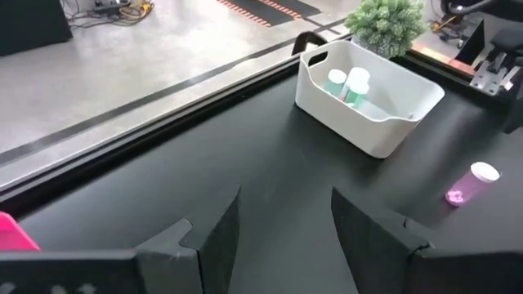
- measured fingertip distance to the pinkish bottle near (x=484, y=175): 12.5 inches
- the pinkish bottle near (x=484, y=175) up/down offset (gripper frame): Down by 3.0 inches
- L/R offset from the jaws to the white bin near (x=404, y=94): Right by 8.7 inches
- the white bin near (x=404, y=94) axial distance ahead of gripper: 13.5 inches
